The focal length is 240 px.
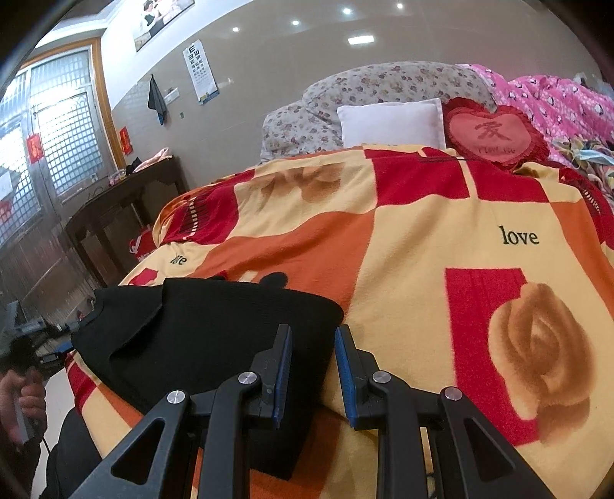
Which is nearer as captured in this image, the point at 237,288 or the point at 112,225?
the point at 237,288

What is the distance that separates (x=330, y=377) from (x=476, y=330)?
0.108 m

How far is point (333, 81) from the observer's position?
2.504ft

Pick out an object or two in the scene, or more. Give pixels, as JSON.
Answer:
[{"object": "black pants", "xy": [207, 330]}]

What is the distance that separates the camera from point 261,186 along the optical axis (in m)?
0.378

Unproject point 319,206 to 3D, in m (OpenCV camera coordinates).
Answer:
(0.014, -0.091, 0.316)

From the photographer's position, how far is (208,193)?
0.452 meters

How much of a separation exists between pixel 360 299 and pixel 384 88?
941mm

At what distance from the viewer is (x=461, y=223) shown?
0.682ft

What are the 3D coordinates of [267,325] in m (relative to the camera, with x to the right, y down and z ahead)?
(-0.028, 0.035, 0.155)

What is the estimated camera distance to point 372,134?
696mm

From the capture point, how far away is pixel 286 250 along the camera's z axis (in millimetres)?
269

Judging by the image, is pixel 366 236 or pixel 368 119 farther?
pixel 368 119

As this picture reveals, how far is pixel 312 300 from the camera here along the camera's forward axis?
165 millimetres

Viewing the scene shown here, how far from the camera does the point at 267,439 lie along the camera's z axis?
0.328 feet

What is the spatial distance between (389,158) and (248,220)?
0.801 feet

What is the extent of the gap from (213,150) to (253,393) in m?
1.705

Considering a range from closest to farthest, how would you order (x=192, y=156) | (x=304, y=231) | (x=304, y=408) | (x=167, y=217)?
(x=304, y=408), (x=304, y=231), (x=167, y=217), (x=192, y=156)
